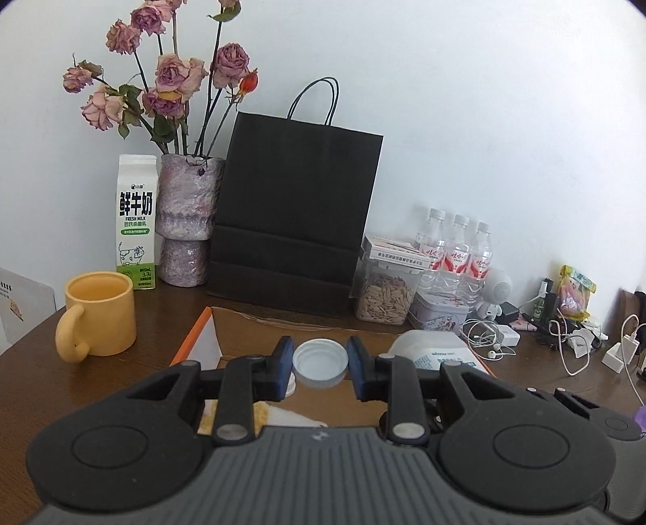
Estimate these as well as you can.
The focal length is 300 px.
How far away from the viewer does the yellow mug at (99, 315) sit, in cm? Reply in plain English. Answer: The yellow mug at (99, 315) sits 27.0 cm from the camera.
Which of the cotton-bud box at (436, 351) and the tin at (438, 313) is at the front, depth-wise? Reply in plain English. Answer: Comparing how far the cotton-bud box at (436, 351) and the tin at (438, 313) are from the camera, the nearer is the cotton-bud box.
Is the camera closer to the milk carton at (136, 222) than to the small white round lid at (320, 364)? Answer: no
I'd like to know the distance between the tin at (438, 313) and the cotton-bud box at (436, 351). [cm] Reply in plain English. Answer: Between the tin at (438, 313) and the cotton-bud box at (436, 351), the distance is 38.3 cm.
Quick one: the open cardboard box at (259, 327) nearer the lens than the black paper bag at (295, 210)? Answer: yes
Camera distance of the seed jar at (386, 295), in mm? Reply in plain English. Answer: The seed jar at (386, 295) is at a depth of 530 mm.
